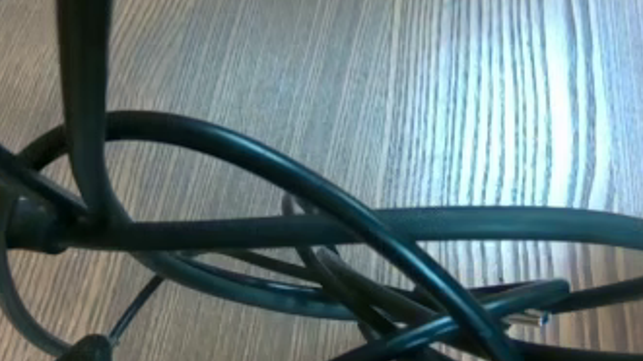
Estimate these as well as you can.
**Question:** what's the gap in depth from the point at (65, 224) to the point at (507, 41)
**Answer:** The range offset of the point at (507, 41) beyond the point at (65, 224) is 32.0 centimetres.

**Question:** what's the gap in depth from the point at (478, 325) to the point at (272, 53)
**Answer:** The range offset of the point at (272, 53) beyond the point at (478, 325) is 25.6 centimetres.

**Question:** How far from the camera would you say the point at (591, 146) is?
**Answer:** Looking through the camera, the point at (591, 146) is about 39.8 centimetres away.

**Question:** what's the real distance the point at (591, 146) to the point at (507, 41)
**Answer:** The segment joining the point at (591, 146) and the point at (507, 41) has a length of 8.2 centimetres.

